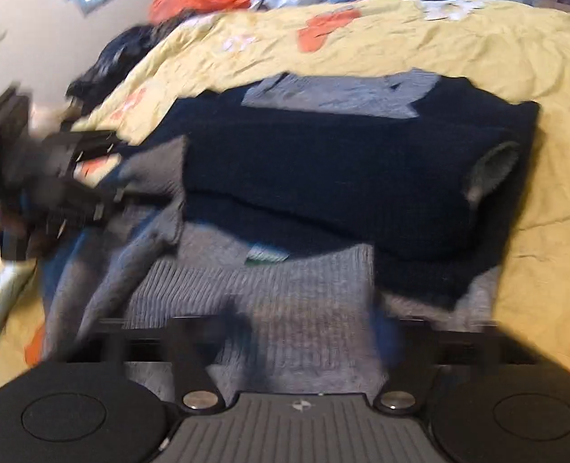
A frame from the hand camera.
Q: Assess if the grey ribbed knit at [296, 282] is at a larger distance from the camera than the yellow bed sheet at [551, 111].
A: no
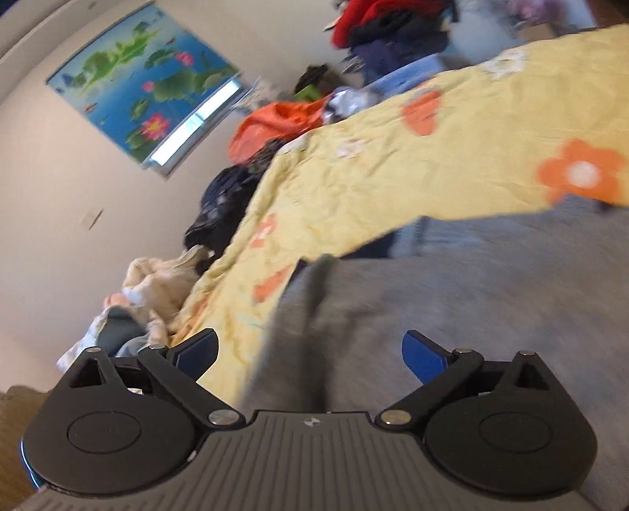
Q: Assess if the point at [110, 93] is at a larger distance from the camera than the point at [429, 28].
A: yes
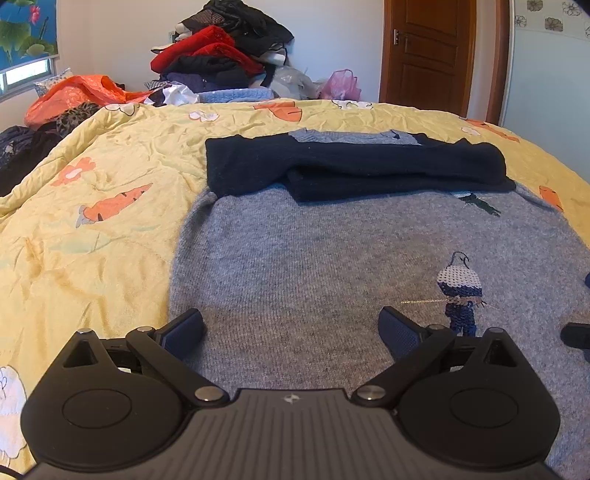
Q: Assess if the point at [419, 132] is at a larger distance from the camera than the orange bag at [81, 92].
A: no
